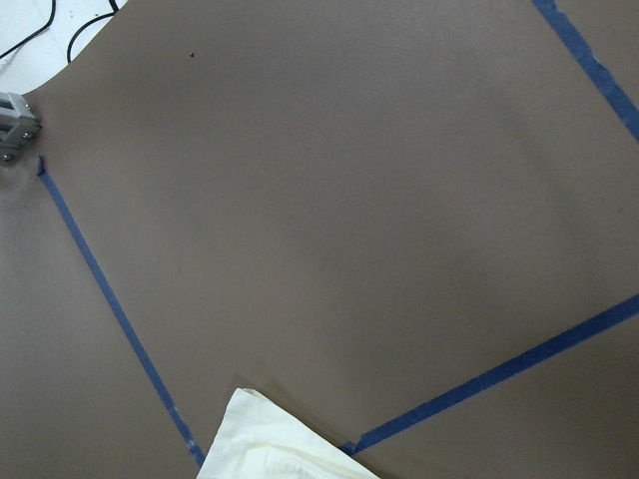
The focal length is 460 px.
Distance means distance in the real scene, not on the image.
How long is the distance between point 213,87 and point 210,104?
13mm

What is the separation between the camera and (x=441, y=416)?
316 mm

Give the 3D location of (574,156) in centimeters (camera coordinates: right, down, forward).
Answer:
(15.5, -5.0, 28.2)

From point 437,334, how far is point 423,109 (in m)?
0.153

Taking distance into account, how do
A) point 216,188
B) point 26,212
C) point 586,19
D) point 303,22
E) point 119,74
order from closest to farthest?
point 586,19 < point 303,22 < point 216,188 < point 119,74 < point 26,212

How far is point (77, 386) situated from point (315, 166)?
1.000ft

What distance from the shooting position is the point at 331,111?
0.333m

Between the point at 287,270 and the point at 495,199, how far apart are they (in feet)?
0.513

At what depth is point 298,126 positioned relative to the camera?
1.122 feet

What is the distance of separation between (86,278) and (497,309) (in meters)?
0.347

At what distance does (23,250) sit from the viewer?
0.442 metres

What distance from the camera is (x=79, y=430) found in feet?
1.404

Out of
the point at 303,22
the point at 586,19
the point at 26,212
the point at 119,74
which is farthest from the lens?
the point at 26,212

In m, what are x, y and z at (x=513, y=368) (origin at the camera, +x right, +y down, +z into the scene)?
(0.125, 0.085, 0.299)

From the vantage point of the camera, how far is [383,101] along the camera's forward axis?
320mm

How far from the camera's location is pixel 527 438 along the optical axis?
29.8 centimetres

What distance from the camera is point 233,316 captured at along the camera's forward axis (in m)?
0.368

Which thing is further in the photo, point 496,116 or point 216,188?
point 216,188

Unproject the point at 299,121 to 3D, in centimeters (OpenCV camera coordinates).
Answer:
(-1.6, -8.6, 34.1)

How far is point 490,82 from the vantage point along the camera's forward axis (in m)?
0.296

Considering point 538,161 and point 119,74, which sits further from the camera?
point 119,74

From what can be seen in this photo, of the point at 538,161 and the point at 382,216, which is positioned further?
the point at 382,216

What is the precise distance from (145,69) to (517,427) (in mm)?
391
